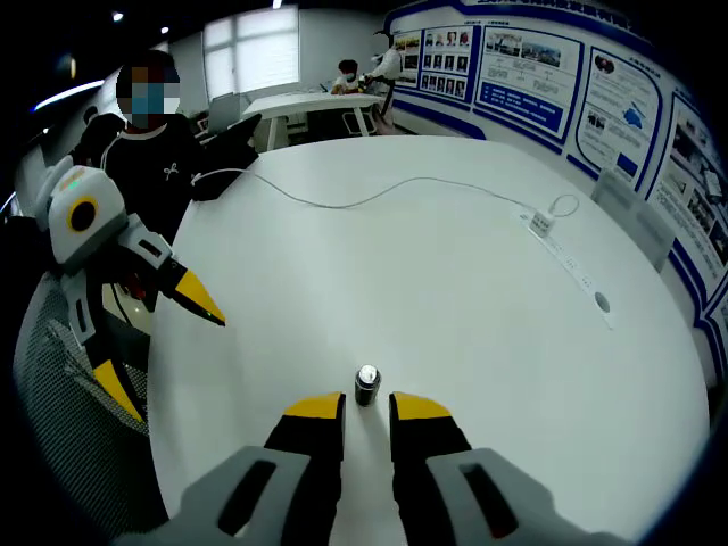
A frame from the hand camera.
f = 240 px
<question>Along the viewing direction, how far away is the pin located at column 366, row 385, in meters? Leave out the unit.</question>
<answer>0.127</answer>
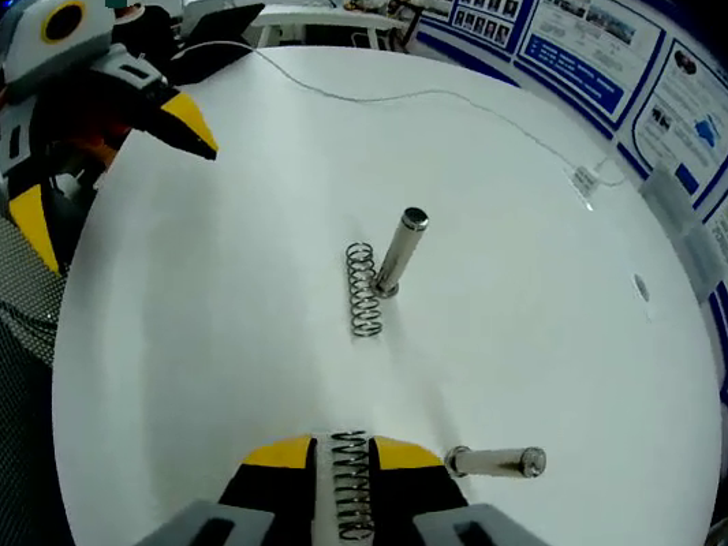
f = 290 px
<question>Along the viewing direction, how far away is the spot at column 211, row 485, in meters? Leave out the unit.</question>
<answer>0.089</answer>
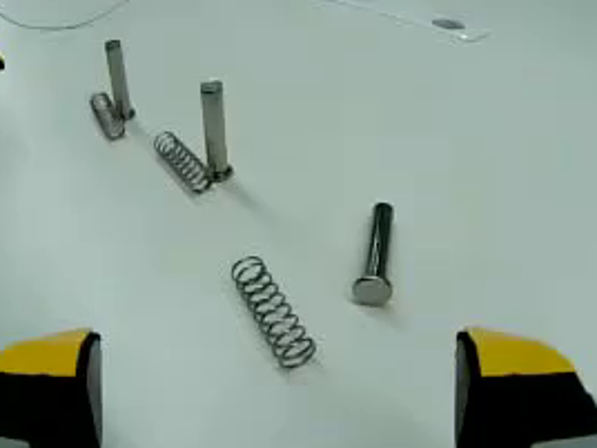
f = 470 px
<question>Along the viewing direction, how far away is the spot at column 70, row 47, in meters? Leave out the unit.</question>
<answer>0.430</answer>
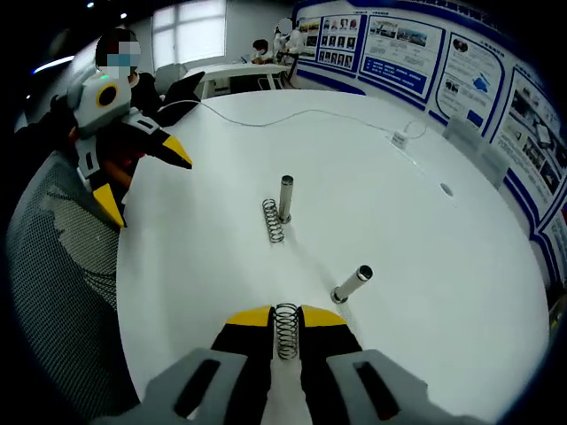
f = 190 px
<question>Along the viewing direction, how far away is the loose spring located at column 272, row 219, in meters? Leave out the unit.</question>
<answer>0.212</answer>
